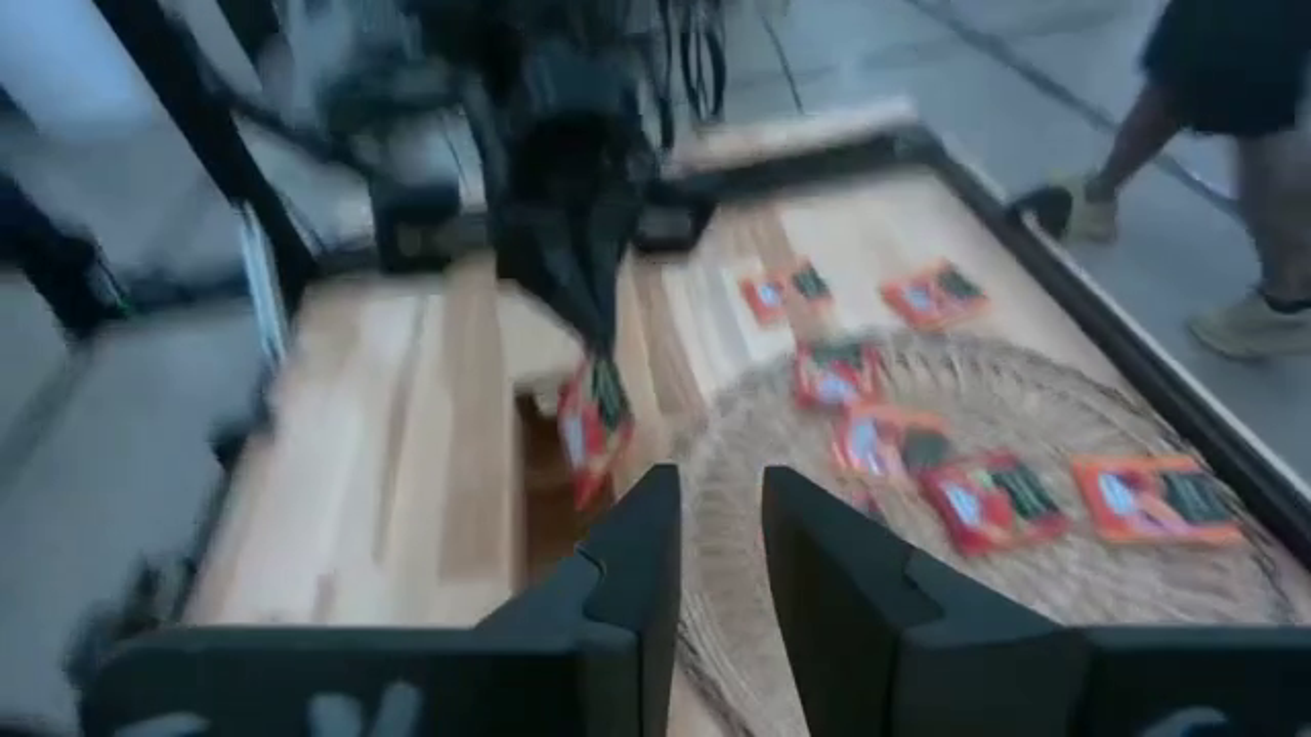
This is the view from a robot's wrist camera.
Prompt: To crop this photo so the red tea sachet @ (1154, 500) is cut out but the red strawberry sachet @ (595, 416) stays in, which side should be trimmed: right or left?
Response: right

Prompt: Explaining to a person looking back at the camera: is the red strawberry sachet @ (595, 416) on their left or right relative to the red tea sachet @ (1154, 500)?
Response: right

